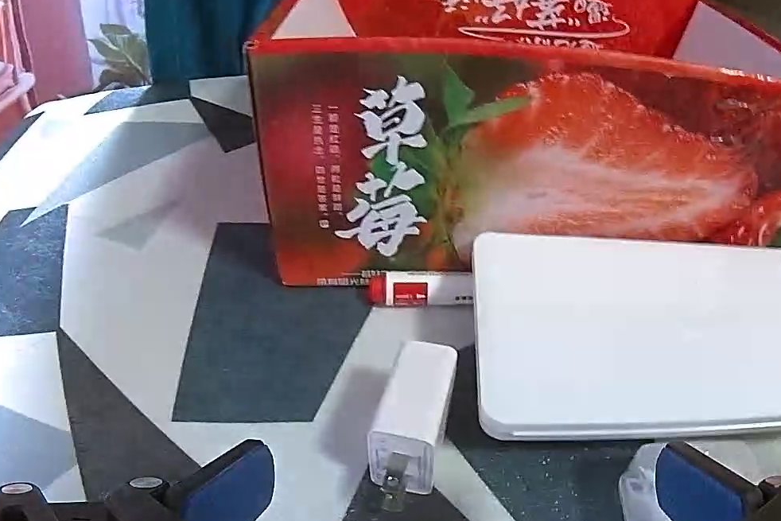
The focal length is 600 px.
Find the white plug adapter. Give the pixel, then the depth in cm.
(409, 414), 20.1 cm
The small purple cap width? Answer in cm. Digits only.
not visible
Is a red strawberry-printed box in the frame? Reply YES or NO.
YES
Give a pixel on a flat white case, and its distance along the optical axis in cm.
(656, 334), 23.8 cm
Tell me the distance from the camera to the patterned table at (75, 286). Answer in cm. Digits only.
28.2
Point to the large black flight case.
not in frame
